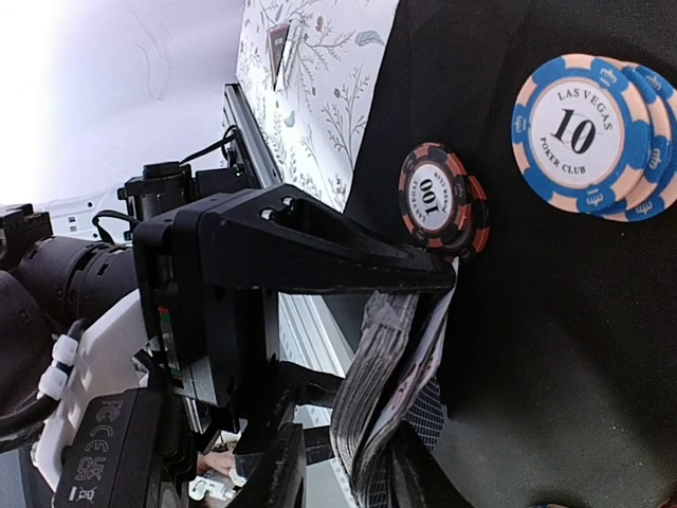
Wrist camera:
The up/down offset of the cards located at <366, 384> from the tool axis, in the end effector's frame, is 0.7 centimetres up.
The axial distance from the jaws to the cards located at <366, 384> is 1.4 centimetres.
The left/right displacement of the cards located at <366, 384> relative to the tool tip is 0.6 centimetres right.
